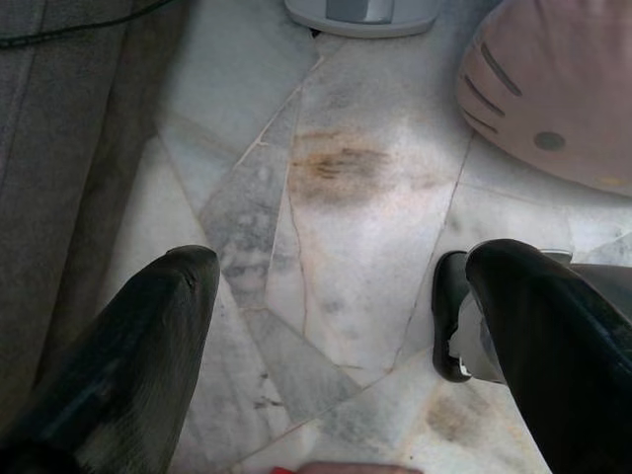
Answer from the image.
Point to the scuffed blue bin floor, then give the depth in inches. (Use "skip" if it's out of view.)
skip

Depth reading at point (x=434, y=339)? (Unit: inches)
23.3 in

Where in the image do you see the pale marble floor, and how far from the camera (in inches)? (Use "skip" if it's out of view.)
(x=345, y=248), 23.5 in

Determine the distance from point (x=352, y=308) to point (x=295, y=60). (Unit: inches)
15.4 in

